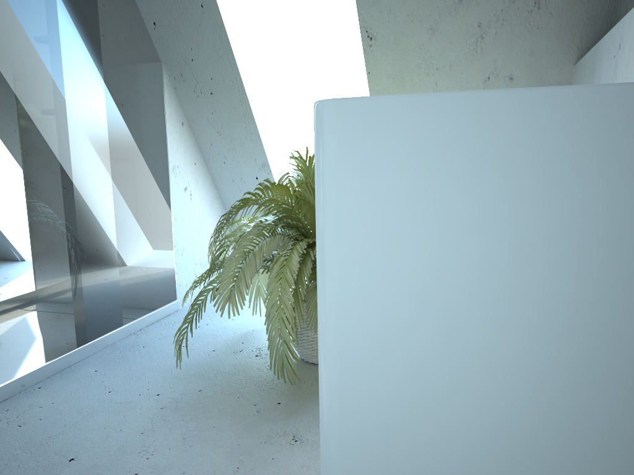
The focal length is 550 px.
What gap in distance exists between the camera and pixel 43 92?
84.7 inches

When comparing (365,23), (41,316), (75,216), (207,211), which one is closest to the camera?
(41,316)

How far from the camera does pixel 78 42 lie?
2326mm

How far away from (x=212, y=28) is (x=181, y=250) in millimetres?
1217

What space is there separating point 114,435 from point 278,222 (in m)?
0.94

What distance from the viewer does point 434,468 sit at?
0.60ft

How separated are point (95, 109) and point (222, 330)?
1197 millimetres

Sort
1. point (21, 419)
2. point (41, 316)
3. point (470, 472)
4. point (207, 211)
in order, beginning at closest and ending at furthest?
point (470, 472), point (21, 419), point (41, 316), point (207, 211)

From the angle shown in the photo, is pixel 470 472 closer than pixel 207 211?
Yes

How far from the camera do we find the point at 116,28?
8.39ft

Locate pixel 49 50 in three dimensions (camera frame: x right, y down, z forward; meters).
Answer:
(-1.06, -0.74, 2.18)

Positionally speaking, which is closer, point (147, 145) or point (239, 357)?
point (239, 357)

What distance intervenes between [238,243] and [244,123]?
4.16 ft

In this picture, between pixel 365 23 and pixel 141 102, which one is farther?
pixel 141 102

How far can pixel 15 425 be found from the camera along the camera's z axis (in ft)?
5.97

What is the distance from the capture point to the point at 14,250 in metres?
2.04

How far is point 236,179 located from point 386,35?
1.34m

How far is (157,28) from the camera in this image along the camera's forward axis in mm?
2777

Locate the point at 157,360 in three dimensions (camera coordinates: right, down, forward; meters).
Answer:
(-0.69, 0.53, 2.36)

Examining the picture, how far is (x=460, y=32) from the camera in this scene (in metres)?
2.44

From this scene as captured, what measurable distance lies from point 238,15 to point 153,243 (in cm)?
126

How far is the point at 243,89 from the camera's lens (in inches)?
115

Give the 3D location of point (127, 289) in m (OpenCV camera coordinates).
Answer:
(-0.93, 0.26, 2.69)
